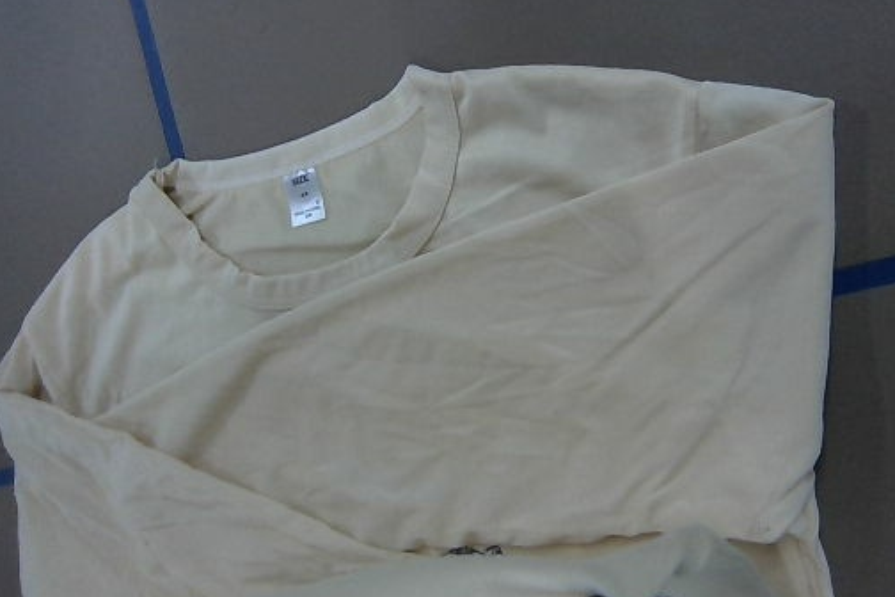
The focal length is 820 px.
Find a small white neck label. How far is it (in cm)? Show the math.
Position in the image: (302, 185)
Edge pixels: (300, 168), (308, 223)
Span in the image = sqrt((308 - 300)^2 + (223 - 168)^2) = 56 px
Actual span: about 2.7 cm
Distance from the camera = focal length * actual span / span in the image = 820 * 2.7 / 56 = 39.5 cm
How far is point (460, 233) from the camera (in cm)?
36.9
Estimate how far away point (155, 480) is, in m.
0.44
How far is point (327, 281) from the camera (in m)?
0.40
